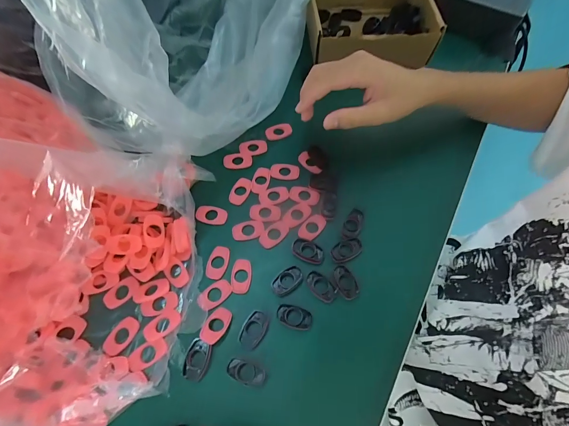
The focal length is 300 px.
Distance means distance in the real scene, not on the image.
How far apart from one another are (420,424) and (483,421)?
69 mm

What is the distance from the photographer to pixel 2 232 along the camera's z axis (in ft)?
0.856

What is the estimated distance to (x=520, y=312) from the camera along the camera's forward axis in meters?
0.313

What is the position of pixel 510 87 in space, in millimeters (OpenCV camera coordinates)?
(248, -138, 327)

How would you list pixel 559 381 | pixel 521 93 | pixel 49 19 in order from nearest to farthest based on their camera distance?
pixel 49 19
pixel 559 381
pixel 521 93

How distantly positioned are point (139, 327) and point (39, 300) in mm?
90

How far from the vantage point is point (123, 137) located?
29.4cm

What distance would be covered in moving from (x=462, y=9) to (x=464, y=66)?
8.0 cm

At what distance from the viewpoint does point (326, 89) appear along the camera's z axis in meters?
0.279

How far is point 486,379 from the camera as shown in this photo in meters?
0.320

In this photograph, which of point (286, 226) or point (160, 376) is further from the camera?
point (286, 226)

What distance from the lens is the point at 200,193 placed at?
0.321 metres

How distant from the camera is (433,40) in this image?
15.57 inches

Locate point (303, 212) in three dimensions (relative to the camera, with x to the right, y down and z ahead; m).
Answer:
(0.020, 0.000, 0.320)

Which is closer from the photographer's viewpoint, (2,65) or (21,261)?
(21,261)

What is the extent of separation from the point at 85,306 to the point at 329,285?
227 mm

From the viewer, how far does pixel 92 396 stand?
0.754 ft

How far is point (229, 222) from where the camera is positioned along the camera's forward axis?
31.4cm

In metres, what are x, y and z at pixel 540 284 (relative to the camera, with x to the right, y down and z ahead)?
(0.255, 0.071, 0.296)

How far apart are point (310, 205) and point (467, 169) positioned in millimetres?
201

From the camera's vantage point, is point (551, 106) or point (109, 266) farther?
point (551, 106)

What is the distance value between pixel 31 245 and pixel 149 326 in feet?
0.440

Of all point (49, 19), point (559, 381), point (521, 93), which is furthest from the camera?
point (521, 93)
